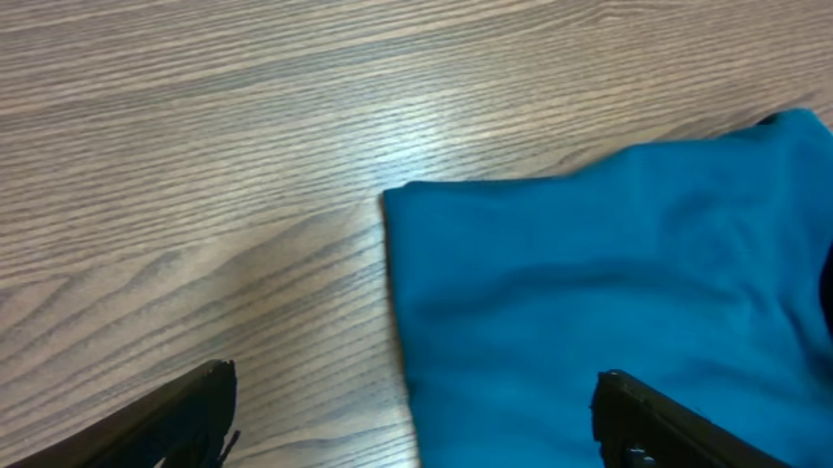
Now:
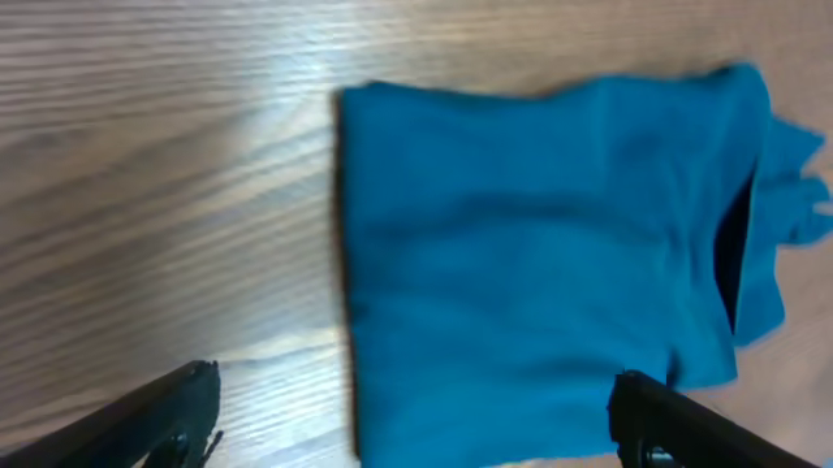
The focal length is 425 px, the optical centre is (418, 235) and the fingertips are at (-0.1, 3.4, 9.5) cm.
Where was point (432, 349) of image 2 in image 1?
[488, 423]
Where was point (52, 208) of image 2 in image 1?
[172, 308]
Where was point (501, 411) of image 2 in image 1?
out of view
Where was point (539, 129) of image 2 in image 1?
[573, 202]
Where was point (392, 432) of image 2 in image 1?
out of view
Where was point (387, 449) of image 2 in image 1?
out of view
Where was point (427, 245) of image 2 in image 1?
[473, 320]
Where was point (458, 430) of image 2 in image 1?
out of view
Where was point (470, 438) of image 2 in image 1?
out of view
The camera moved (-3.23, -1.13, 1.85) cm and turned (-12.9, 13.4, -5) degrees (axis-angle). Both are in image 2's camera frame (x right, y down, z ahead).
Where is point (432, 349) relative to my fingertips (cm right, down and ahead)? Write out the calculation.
In image 1: (488, 423)
Lens distortion: small
Without the rotation = (488, 423) rotated by (12.9, -13.4, 5) degrees = (375, 317)
Parallax in x = 375 - 432 = -57 px
Pixels from centre = 375 - 418 = -43 px
Depth = (focal length * move right - pixels from centre * move ahead) / parallax = (425 * (-3.23) - (-43) * 1.85) / (-57) = (-1372.75 - (-79.55)) / (-57) = -1293.2 / (-57) = 22.7 cm
Right of the camera = (x - centre x) * depth / focal length = (432 - 418) * 22.7 / 425 = 0.7 cm
Down from the camera = (y - centre y) * depth / focal length = (349 - 235) * 22.7 / 425 = 6.1 cm
Offset = (right, down, depth) - fingertips = (0.7, 6.1, 22.7) - (-0.1, 3.4, 9.5) = (0.8, 2.7, 13.2) cm
Would the fingertips close on that exact spot? no
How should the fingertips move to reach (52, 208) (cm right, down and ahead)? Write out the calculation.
In image 1: (172, 308)
Lens distortion: small
Without the rotation = (172, 308) rotated by (12.9, -13.4, 5) degrees = (16, 185)
Parallax in x = 16 - 52 = -36 px
Pixels from centre = 16 - 418 = -402 px
Depth = (focal length * move right - pixels from centre * move ahead) / parallax = (425 * (-3.23) - (-402) * 1.85) / (-36) = (-1372.75 - (-743.7)) / (-36) = -629.05 / (-36) = 17.5 cm
Right of the camera ≈ -15.3 cm
Down from the camera ≈ -1.1 cm
Offset = (right, down, depth) - fingertips = (-15.3, -1.1, 17.5) - (-0.1, 3.4, 9.5) = (-15.2, -4.5, 8.0) cm
Would the fingertips close on that exact spot? no
